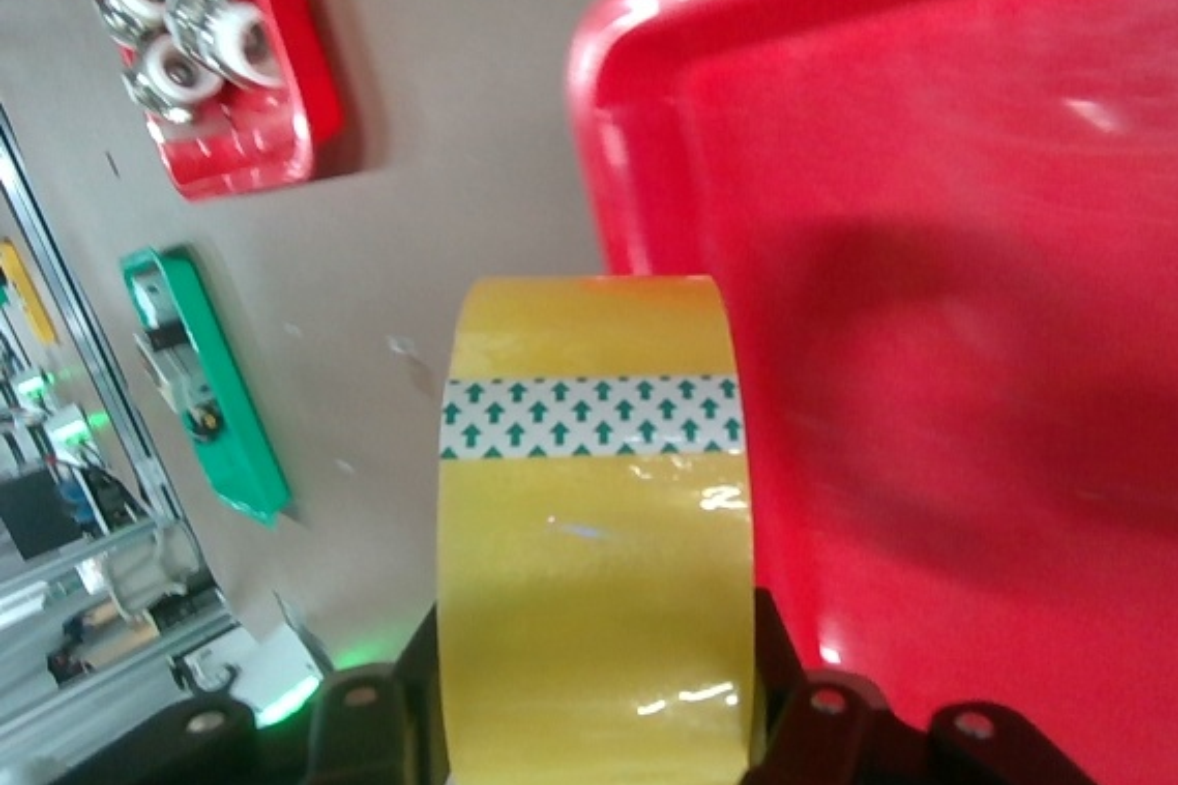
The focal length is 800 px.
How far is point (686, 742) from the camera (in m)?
0.13
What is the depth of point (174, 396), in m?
0.92
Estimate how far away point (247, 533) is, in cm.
119.9
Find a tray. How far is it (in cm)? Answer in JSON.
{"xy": [994, 251], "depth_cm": 20.7}
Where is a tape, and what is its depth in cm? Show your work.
Location: (591, 543)
Opposite edges: (437, 548), (750, 548)
Size in pixels = 750 - 437 = 313 px
Physical size ~ 5.0 cm
Depth = focal length * physical size / size in pixels = 800 * 5.0 / 313 = 12.8 cm
